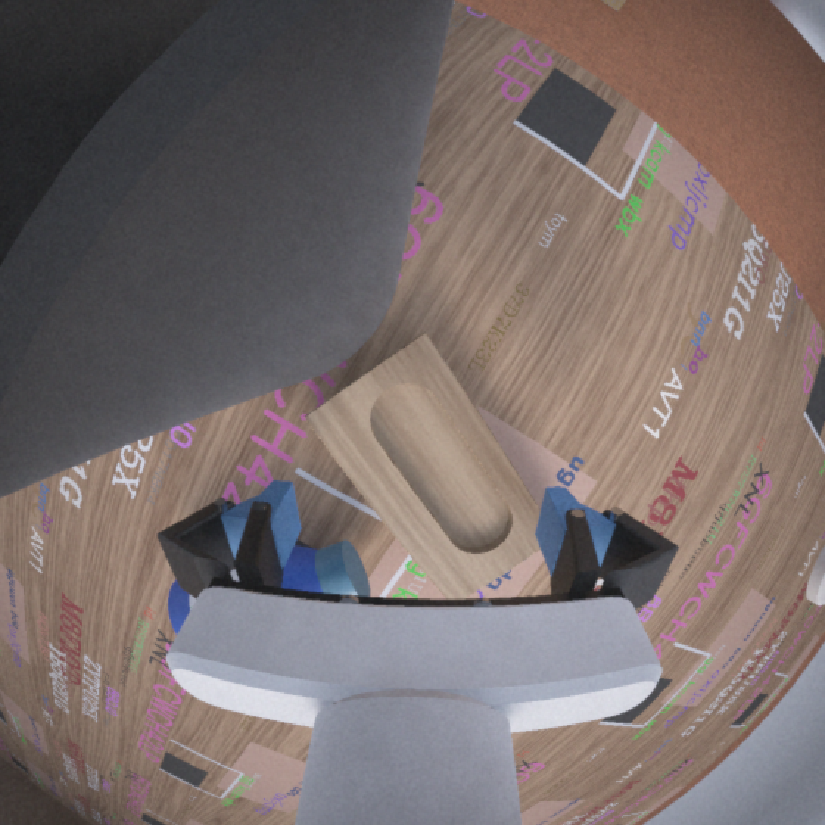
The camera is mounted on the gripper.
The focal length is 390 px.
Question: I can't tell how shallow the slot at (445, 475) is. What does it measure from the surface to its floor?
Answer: 0.7 cm

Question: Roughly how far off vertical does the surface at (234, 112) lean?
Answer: 0 degrees

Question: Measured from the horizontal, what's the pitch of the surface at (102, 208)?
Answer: 0 degrees

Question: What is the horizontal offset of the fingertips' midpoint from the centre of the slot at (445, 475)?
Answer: 1.5 cm

